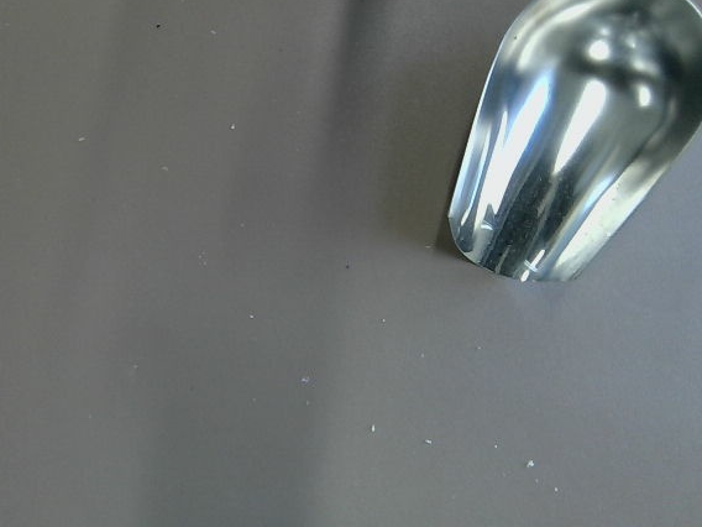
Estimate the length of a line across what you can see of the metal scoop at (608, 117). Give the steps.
Actual size: about 9.8 cm
Endpoints: (504, 37), (669, 164)
Size in pixels = sqrt((669 - 504)^2 + (164 - 37)^2) = 208 px
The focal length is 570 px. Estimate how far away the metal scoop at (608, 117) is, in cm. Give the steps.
Depth = focal length * actual size / size in pixels = 570 * 9.8 / 208 = 26.9 cm
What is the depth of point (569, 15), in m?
0.269
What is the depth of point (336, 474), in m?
0.298
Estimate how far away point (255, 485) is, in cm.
30.0
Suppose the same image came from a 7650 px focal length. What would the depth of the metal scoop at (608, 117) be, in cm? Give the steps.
Depth = focal length * actual size / size in pixels = 7650 * 9.8 / 208 = 360.4 cm
